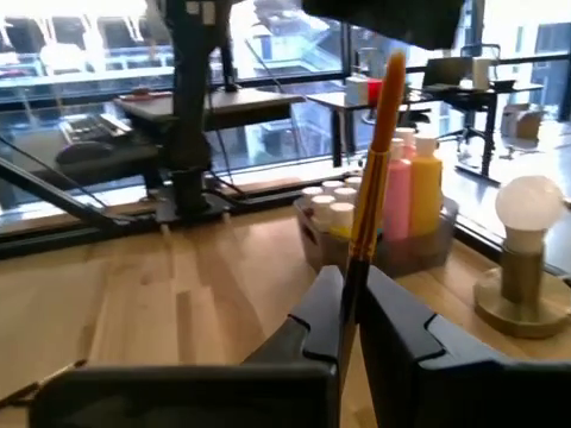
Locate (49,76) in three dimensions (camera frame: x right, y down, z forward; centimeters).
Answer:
(-183.6, -107.3, 315.4)

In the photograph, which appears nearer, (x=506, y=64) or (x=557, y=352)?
(x=557, y=352)

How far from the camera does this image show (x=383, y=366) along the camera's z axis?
75mm

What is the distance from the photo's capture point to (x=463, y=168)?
3421 millimetres

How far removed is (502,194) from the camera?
34.9cm

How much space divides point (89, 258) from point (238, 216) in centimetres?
24.6

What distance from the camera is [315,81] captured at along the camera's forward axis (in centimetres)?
362.2

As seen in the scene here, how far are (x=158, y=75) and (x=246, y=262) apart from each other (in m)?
3.193

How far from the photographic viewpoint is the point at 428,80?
8.630ft

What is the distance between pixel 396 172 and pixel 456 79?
2.565 meters

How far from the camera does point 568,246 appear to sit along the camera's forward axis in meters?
2.029

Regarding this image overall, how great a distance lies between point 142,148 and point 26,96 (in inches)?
110.74

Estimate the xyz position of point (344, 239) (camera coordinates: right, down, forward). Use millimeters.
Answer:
(70, 30, 449)

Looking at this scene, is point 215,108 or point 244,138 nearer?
point 215,108

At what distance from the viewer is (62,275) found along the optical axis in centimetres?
57.6

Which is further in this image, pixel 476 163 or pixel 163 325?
pixel 476 163

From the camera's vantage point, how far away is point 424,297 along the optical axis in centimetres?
44.2
